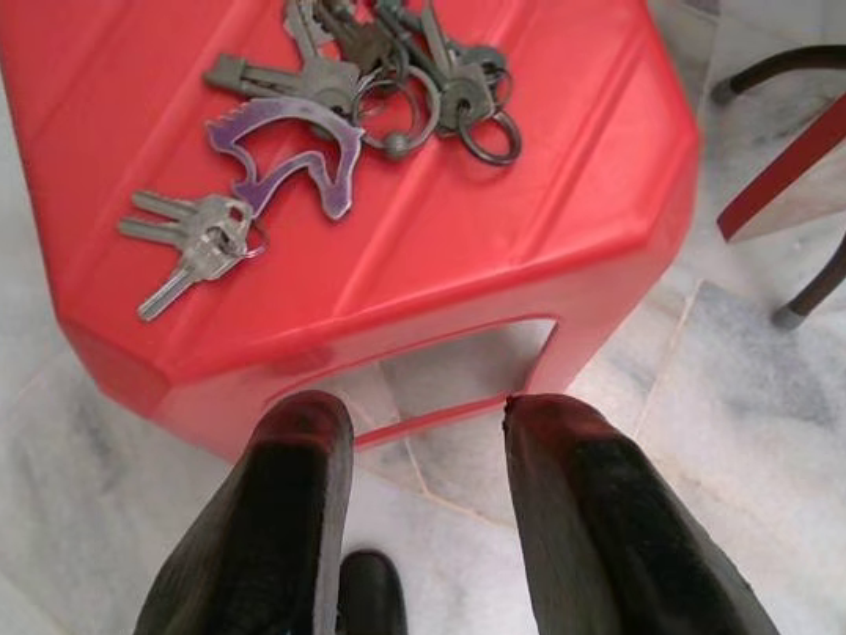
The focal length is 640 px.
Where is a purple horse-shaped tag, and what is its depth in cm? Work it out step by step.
Position in the image: (290, 150)
Edge pixels: (232, 155), (358, 160)
Span in pixels = √((358 - 232)² + (160 - 155)²) = 126 px
Actual span ≈ 4.7 cm
Depth = focal length × actual span / span in pixels = 640 × 4.7 / 126 = 23.9 cm
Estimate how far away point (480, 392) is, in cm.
67.2
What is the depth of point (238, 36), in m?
0.252
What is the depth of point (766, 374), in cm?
67.5
